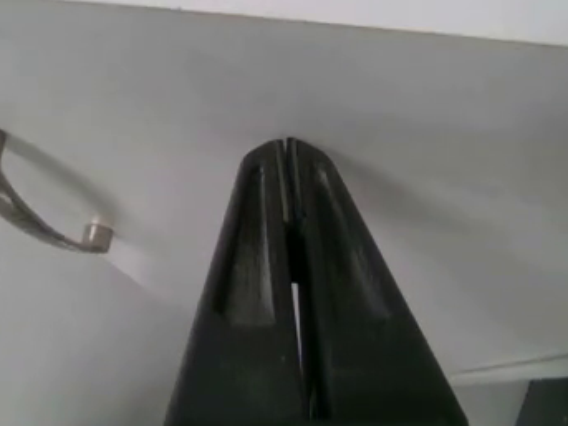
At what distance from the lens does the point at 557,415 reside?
80.6 cm

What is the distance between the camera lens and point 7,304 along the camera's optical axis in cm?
102.9

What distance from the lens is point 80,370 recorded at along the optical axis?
0.98m

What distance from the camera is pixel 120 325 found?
100.1 cm

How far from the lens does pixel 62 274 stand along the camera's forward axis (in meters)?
1.05

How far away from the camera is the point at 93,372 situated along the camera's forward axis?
3.202 feet

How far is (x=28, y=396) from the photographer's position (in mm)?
970

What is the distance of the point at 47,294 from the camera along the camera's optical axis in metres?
1.03

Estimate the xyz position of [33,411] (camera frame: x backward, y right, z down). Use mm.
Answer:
(-961, -454, 360)

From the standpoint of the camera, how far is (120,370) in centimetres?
97.4
